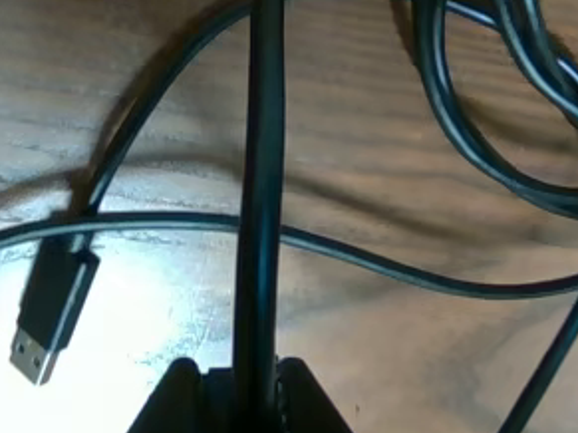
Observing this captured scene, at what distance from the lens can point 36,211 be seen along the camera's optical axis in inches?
6.33

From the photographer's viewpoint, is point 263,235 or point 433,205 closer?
point 263,235

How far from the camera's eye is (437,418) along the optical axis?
0.222 m

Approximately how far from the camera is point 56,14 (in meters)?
0.147

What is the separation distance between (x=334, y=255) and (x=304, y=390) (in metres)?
0.109

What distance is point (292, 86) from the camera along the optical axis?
0.170m

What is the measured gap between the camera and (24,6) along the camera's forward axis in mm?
144

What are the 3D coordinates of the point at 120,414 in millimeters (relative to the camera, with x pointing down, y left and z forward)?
(57, 49, 187)

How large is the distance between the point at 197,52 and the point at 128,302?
0.070 metres

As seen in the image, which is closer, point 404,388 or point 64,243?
point 64,243

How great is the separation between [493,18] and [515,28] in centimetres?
1.1

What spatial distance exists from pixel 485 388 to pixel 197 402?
0.548 feet

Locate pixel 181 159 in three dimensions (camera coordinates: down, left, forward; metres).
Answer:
(-0.015, 0.028, 0.168)

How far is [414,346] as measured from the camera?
0.689 feet

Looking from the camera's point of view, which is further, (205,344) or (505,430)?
(505,430)

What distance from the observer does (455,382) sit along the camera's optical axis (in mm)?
220

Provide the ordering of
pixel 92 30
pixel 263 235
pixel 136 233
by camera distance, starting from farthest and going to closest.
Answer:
pixel 136 233 → pixel 92 30 → pixel 263 235

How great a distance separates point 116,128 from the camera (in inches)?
6.29

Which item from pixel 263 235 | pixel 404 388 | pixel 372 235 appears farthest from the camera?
pixel 404 388

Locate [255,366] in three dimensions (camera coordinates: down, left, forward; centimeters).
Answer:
(2.0, 0.5, 8.8)

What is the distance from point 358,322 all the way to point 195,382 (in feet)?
0.404

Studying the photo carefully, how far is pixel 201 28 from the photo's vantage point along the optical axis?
0.157 m

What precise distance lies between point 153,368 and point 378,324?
2.72 inches
